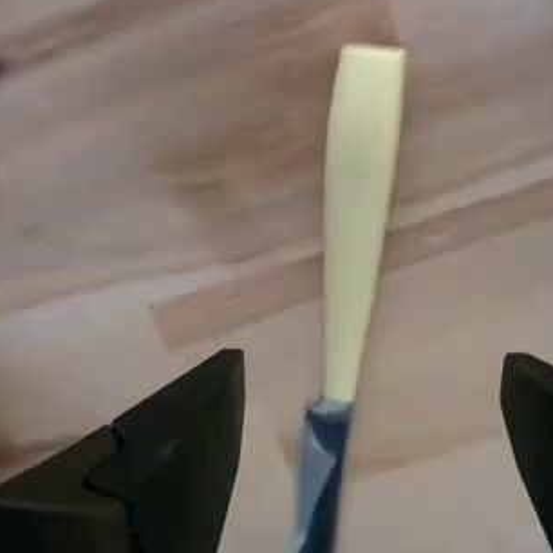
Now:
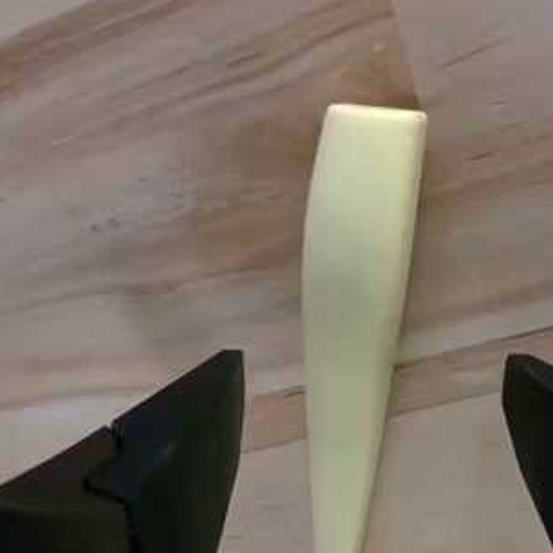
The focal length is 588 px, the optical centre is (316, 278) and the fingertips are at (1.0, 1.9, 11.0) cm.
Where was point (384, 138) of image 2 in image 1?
[382, 66]
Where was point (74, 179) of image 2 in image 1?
[150, 104]
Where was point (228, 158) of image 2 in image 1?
[267, 87]
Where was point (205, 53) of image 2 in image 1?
[252, 10]
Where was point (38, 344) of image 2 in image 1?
[110, 236]
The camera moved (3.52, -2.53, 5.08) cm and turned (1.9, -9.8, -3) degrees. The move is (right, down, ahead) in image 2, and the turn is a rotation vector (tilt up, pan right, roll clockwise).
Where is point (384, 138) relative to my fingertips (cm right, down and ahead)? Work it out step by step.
Same point in image 1: (382, 66)
Lens distortion: small
Corrected for the turn = (382, 66) rotated by (-1.9, 9.8, 3) degrees = (496, 87)
Disparity in x = 496 - 384 = 112 px
Pixels from centre = 496 - 316 = 180 px
Depth = (focal length * move right - pixels from centre * move ahead) / disparity = (588 * 3.52 - 180 * 5.08) / 112 = (2069.76 - 914.4) / 112 = 1155.36 / 112 = 10.3 cm
Right of the camera = (x - centre x) * depth / focal length = (384 - 316) * 10.3 / 588 = 1.2 cm
Down from the camera = (y - centre y) * depth / focal length = (138 - 278) * 10.3 / 588 = -2.5 cm
From the fingertips = (right, down, depth) - fingertips = (1.2, -2.5, 10.3) - (1.0, 1.9, 11.0) = (0.2, -4.4, -0.7) cm
Is that point where the fingertips would close? no
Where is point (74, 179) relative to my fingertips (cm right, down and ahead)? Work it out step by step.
Same point in image 1: (150, 104)
Lens distortion: small
Corrected for the turn = (150, 104) rotated by (-1.9, 9.8, 3) degrees = (264, 125)
Disparity in x = 264 - 74 = 190 px
Pixels from centre = 264 - 316 = -52 px
Depth = (focal length * move right - pixels from centre * move ahead) / disparity = (588 * 3.52 - (-52) * 5.08) / 190 = (2069.76 - (-264.16)) / 190 = 2333.92 / 190 = 12.3 cm
Right of the camera = (x - centre x) * depth / focal length = (74 - 316) * 12.3 / 588 = -5.1 cm
Down from the camera = (y - centre y) * depth / focal length = (179 - 278) * 12.3 / 588 = -2.1 cm
From the fingertips = (right, down, depth) - fingertips = (-5.1, -2.1, 12.3) - (1.0, 1.9, 11.0) = (-6.1, -4.0, 1.3) cm
Is that point where the fingertips would close? no
